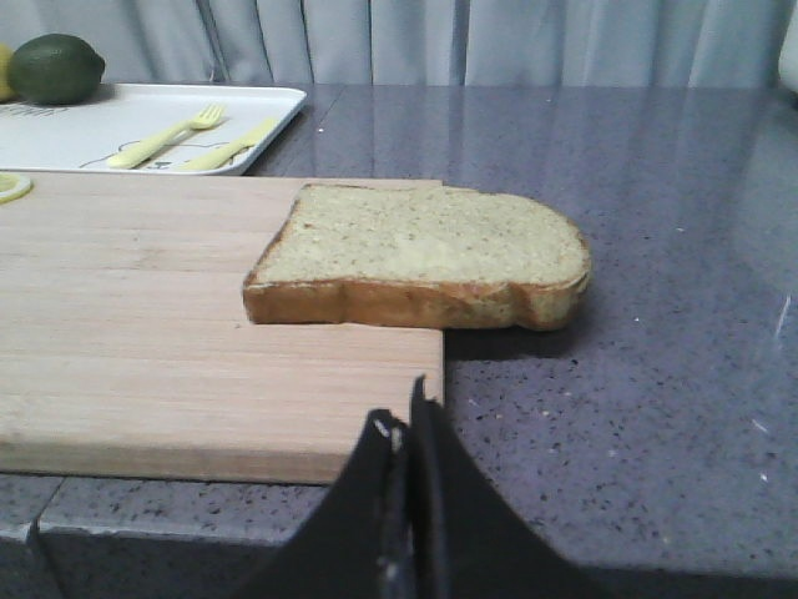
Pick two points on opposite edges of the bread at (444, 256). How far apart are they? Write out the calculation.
Physical size ≈ 13.9 cm
Opposite edges: (267, 250), (590, 261)
Size in the image = √((590 − 267)² + (261 − 250)²) = 323 px
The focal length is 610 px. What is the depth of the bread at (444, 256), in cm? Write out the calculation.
Distance from the camera = focal length × physical size / size in the image = 610 × 13.9 / 323 = 26.3 cm
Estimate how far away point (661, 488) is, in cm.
19.5
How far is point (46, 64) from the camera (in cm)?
59.0
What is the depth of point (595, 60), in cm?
70.5
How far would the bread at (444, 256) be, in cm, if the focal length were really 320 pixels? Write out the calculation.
Distance from the camera = focal length × physical size / size in the image = 320 × 13.9 / 323 = 13.8 cm
